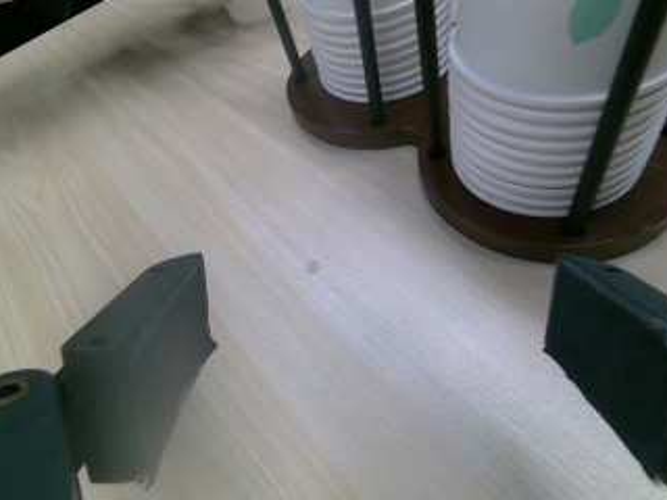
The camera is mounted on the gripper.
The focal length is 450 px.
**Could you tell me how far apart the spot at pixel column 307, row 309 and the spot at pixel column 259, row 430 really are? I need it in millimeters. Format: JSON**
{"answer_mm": 48}

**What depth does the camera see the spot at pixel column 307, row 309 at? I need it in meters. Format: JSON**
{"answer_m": 0.180}

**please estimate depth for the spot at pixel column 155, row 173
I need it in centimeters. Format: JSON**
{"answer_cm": 25.5}

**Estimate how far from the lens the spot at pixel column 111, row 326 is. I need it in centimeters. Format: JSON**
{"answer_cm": 7.0}

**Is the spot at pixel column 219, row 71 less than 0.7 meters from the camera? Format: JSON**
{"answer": true}

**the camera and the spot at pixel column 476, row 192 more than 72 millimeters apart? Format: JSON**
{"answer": true}

